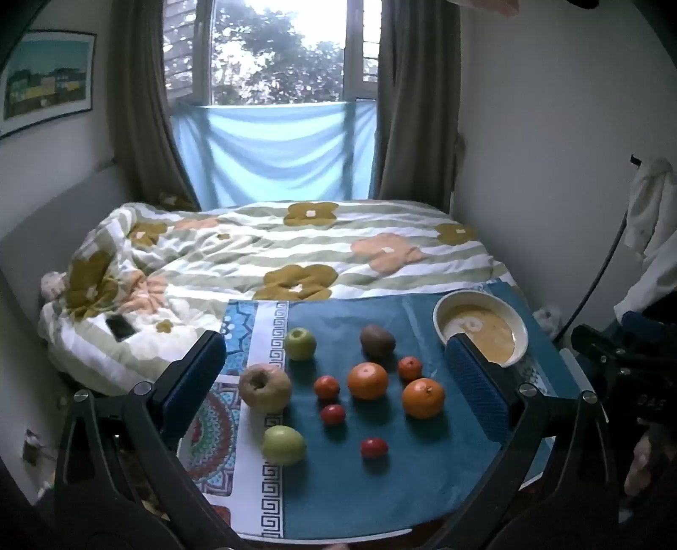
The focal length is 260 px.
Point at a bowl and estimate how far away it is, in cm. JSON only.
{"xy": [478, 298], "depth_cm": 48.9}
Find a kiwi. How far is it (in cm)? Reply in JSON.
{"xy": [377, 342], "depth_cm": 39.1}
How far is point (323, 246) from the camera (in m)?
1.042
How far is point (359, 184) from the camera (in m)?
1.702
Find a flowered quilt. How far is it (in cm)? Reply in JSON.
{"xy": [168, 270], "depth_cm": 89.5}
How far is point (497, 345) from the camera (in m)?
0.399
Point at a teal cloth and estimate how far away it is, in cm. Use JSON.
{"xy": [422, 463], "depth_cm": 24.4}
